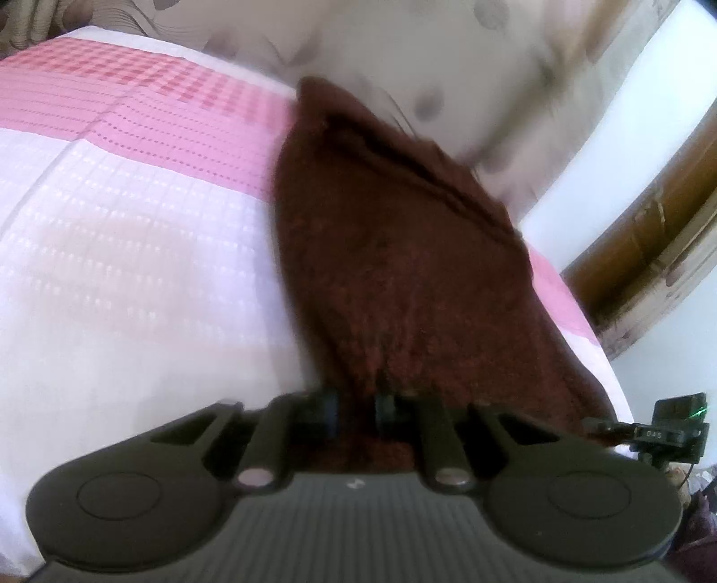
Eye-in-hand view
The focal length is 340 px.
The spot at pixel column 426, row 19 closer than 0.94 m to the lens? Yes
The spot at pixel column 369, row 167 closer than 0.2 m to the lens? No
The spot at pixel column 561, row 119 closer than 1 m to the lens? Yes
The spot at pixel column 226, row 348 closer than 0.3 m to the lens? Yes
The spot at pixel column 114, row 272 closer than 0.25 m to the lens? Yes
The spot at pixel column 289, row 353 closer than 0.078 m to the lens? No
